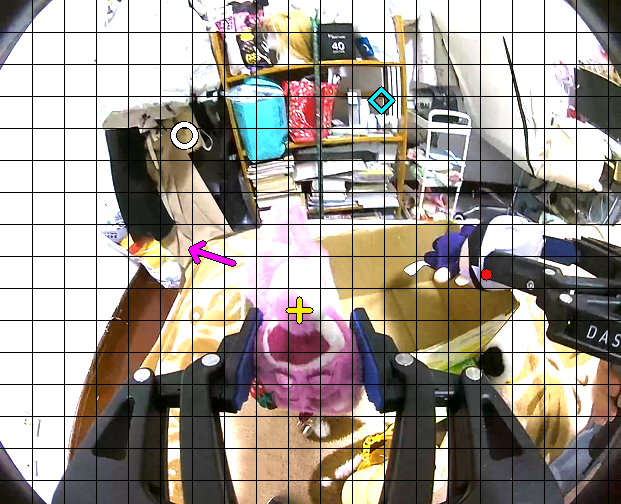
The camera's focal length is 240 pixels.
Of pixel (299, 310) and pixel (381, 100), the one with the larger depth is pixel (381, 100).
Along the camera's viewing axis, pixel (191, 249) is 99 centimetres out.
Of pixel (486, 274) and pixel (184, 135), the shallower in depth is pixel (486, 274).
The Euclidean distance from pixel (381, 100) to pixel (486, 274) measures 113 centimetres.
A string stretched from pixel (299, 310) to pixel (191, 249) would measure 104 centimetres.
